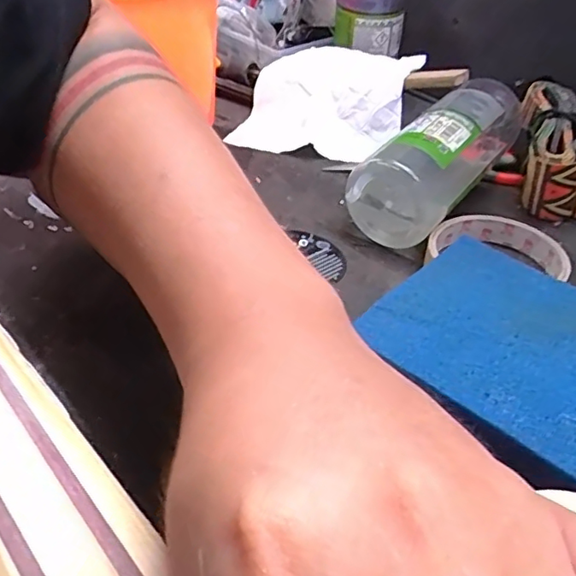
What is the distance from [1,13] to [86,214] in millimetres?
89

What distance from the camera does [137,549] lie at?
170mm

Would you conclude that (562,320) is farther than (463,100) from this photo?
No

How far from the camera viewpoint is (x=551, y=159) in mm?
387

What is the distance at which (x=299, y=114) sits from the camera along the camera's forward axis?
1.721ft

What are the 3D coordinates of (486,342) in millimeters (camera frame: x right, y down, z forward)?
(84, 23, 241)

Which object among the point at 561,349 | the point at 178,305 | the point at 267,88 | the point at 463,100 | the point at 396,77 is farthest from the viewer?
the point at 267,88

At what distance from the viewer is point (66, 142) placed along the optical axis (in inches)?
10.58

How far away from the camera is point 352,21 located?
53.2 centimetres

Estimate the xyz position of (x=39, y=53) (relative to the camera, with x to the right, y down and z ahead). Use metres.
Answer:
(-0.112, -0.106, 0.259)

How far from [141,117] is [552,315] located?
0.20 meters

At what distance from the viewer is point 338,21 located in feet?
1.84

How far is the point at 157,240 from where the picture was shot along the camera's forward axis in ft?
0.72

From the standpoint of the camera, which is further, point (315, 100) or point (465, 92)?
point (315, 100)

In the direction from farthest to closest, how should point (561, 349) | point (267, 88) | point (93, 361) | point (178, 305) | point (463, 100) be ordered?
1. point (267, 88)
2. point (463, 100)
3. point (93, 361)
4. point (561, 349)
5. point (178, 305)

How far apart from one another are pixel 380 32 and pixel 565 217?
24.9 cm

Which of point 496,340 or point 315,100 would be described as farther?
point 315,100

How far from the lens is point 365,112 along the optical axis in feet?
1.58

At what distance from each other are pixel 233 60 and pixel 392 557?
1.877 ft

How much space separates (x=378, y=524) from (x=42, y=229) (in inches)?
14.39

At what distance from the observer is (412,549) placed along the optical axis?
3.82 inches

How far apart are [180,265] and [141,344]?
4.42 inches

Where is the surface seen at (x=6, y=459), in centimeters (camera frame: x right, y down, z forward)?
(-9.1, 5.6, 18.5)
